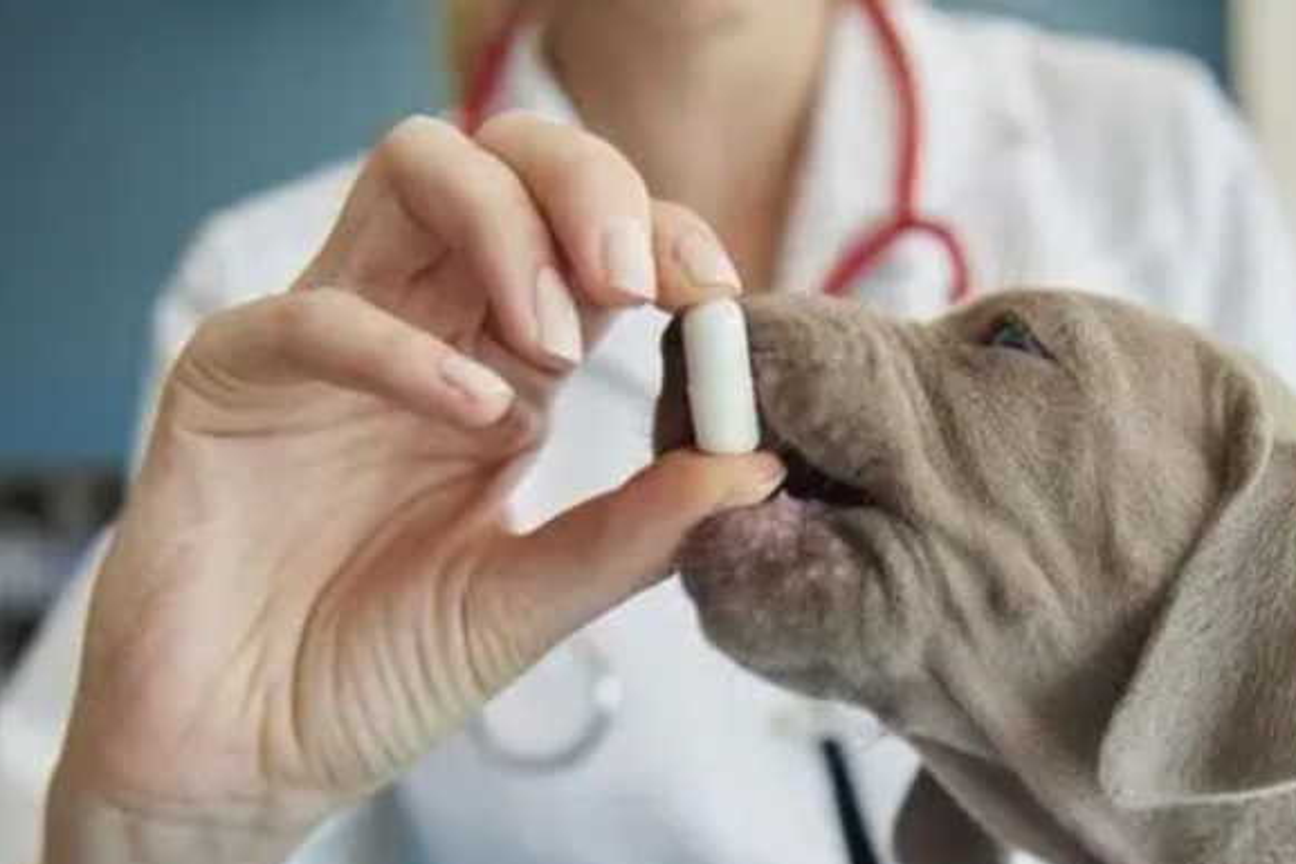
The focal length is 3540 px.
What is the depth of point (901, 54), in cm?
100.6
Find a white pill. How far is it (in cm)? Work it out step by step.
Location: (722, 380)
Endpoints: (710, 301), (731, 456)
Apparent size = √((731 − 710)² + (456 − 301)²) = 156 px
Actual size ≈ 2.9 cm
Distance from the camera = focal length × actual size / apparent size = 3540 × 2.9 / 156 = 65.8 cm
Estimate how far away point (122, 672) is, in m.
0.773
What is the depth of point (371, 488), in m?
0.770
